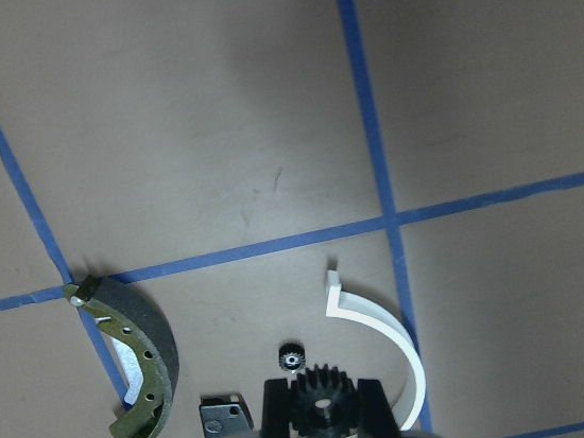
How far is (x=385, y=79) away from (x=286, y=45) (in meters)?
0.066

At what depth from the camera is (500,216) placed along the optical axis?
0.354 metres

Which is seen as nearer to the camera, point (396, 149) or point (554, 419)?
point (396, 149)

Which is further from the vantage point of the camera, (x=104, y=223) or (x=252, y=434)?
(x=104, y=223)

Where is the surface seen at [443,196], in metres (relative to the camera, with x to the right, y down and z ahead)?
(0.106, -0.016, 0.347)

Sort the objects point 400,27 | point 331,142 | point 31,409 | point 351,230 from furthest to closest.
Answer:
point 31,409
point 351,230
point 331,142
point 400,27

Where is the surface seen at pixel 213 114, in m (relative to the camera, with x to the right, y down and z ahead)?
(-0.051, -0.068, 0.320)

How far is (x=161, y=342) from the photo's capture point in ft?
1.198

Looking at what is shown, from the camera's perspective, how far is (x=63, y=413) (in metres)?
0.413

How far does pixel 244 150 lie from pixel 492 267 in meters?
0.204

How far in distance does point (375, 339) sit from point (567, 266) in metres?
0.154

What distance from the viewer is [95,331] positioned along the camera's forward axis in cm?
38.1

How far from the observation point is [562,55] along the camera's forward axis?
1.026 feet

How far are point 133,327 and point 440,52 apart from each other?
275mm

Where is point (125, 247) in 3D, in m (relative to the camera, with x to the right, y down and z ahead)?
(-0.121, 0.021, 0.355)

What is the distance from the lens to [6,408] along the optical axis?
1.344 ft

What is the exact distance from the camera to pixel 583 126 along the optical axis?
0.330 m

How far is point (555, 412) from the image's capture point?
0.429 meters

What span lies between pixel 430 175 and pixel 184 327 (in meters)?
0.218

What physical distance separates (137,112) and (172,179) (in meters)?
0.049

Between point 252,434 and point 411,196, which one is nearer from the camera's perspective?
point 252,434

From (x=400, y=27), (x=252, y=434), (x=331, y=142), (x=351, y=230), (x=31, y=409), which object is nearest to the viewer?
(x=252, y=434)

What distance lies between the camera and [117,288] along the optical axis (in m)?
0.357
